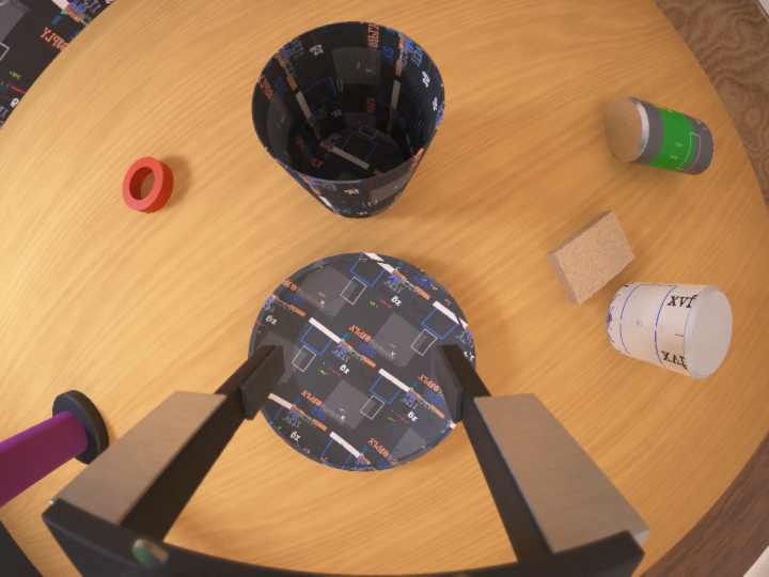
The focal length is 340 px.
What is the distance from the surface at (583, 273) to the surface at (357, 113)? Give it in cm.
23.1

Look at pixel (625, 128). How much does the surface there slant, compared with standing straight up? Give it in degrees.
0

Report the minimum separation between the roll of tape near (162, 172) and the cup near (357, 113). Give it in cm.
13.3

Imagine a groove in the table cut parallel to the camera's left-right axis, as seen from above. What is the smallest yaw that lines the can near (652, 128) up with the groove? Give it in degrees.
3

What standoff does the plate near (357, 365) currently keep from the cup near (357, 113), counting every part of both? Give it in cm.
2.8

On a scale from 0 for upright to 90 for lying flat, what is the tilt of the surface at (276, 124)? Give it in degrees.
2

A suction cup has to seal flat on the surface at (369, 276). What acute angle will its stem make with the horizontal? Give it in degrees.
59

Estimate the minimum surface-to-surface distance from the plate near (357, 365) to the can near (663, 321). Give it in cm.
14.4

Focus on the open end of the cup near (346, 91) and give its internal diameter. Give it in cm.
9.1

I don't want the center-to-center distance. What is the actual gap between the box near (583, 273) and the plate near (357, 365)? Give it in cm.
9.6

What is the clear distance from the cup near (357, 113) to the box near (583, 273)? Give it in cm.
13.5

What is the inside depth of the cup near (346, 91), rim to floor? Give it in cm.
12.8

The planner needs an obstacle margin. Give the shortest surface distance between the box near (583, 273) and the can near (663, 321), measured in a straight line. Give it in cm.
2.0

